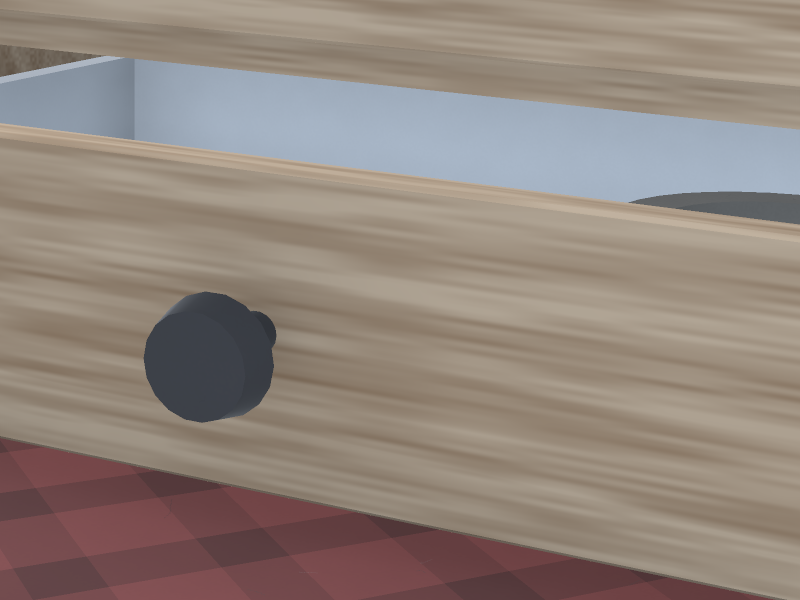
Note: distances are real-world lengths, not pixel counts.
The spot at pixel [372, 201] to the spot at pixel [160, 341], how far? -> roughly 53 millimetres
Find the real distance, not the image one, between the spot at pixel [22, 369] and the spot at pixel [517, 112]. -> roughly 220 millimetres
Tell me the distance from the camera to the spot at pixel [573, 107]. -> roughly 548 millimetres
